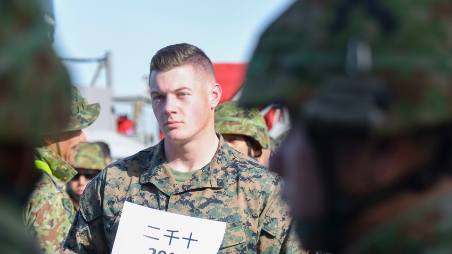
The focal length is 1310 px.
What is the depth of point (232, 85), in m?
7.336
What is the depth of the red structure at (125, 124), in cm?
2146.9
